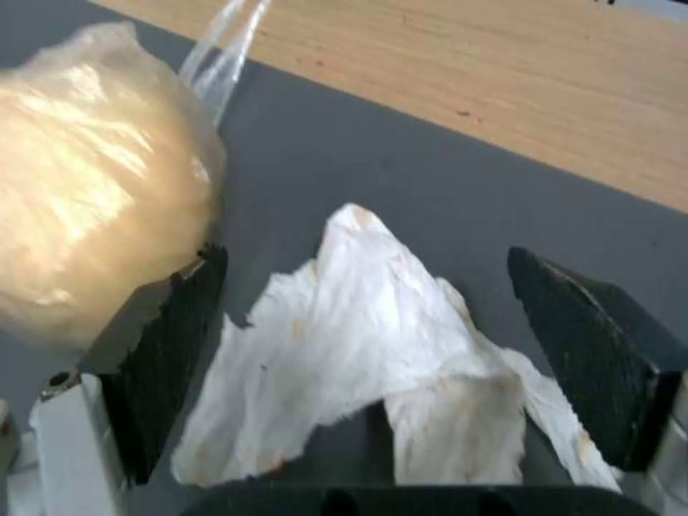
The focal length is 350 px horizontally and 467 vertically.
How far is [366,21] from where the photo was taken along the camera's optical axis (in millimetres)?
308

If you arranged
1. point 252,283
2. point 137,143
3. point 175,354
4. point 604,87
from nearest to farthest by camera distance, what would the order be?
point 175,354, point 137,143, point 252,283, point 604,87

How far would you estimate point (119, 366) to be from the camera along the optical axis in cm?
7.1

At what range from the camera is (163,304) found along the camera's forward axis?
8.7 cm

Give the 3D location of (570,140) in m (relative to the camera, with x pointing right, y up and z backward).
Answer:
(0.146, 0.057, -0.225)

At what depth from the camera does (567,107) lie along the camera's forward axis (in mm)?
248

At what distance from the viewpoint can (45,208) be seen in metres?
0.101

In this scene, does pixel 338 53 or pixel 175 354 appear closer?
pixel 175 354

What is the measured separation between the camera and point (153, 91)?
0.123 m

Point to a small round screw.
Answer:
(59, 378)

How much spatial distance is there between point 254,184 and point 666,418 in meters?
0.168

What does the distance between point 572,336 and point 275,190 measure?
0.139 metres

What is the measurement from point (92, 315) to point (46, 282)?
14mm

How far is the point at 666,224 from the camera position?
7.34 inches

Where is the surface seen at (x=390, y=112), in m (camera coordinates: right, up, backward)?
(0.029, 0.071, -0.228)

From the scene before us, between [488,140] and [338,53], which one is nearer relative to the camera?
[488,140]

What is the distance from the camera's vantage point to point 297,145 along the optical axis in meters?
0.203

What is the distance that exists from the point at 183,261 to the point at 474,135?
0.594 ft
